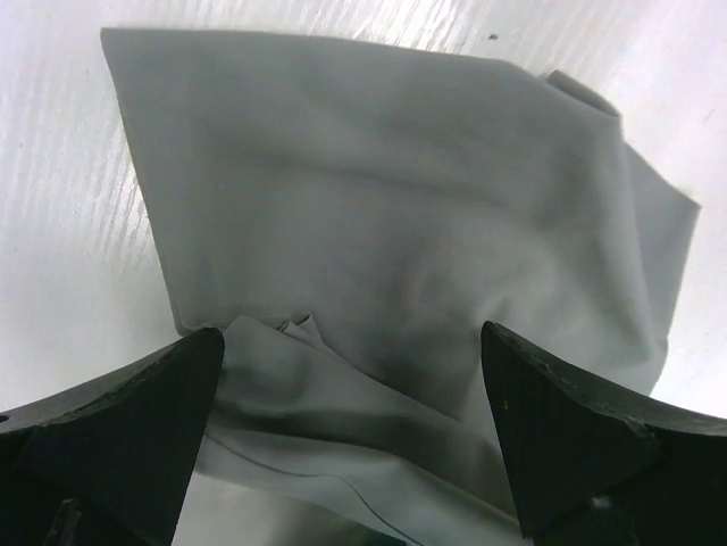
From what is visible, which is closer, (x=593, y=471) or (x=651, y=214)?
(x=593, y=471)

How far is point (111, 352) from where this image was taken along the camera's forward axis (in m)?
0.158

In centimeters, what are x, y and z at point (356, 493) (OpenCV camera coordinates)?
(-0.3, 6.9, 14.3)

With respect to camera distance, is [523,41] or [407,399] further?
[407,399]

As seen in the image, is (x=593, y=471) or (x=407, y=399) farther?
(x=407, y=399)

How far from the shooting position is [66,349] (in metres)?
0.156

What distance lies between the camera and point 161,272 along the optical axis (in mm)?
149

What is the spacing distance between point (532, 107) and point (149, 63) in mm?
110

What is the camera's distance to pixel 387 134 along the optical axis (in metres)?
0.137

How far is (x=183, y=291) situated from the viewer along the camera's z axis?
0.486 ft

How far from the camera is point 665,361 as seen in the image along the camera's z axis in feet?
0.600

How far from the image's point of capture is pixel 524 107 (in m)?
0.131

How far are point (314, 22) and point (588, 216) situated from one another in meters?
0.103

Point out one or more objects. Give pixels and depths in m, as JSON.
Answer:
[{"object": "crumpled grey cloth underwear", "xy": [386, 205], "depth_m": 0.148}, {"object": "white table", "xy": [58, 172], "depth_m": 0.134}]

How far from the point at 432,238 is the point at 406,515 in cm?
9.1

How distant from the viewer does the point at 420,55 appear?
0.130 m

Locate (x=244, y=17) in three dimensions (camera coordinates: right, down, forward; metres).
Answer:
(-0.034, -0.072, 0.124)
